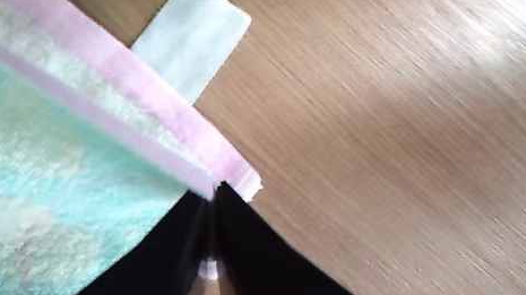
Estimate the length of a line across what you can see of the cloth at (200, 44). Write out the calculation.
Actual size ≈ 2.9 cm
Edges: (159, 13), (223, 62)
Size in the image = √((223 − 159)² + (62 − 13)²) = 81 px
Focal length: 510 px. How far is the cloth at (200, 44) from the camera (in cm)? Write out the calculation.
Depth = focal length × actual size / size in the image = 510 × 2.9 / 81 = 18.3 cm
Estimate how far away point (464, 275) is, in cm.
18.5
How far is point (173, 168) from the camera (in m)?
0.176
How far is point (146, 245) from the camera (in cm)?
9.5
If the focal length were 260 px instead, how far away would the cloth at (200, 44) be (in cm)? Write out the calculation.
Depth = focal length × actual size / size in the image = 260 × 2.9 / 81 = 9.3 cm
